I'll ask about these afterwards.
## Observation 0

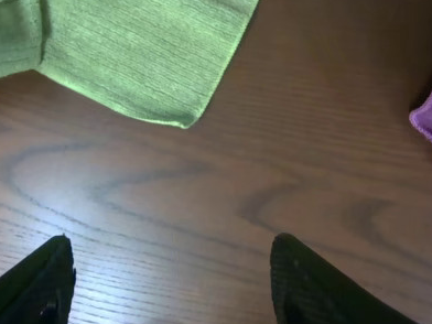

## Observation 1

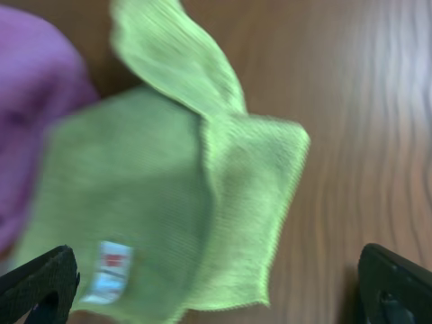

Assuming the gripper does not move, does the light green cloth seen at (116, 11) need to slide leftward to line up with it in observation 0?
no
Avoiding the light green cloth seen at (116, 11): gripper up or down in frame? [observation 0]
down
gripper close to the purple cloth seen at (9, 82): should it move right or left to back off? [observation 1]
right
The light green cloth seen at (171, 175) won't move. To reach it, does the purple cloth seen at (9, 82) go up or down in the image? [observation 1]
down
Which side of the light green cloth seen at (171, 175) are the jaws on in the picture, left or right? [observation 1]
right
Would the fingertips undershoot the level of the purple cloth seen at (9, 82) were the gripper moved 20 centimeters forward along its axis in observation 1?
no
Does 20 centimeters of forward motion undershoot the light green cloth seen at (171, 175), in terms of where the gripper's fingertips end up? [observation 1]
no
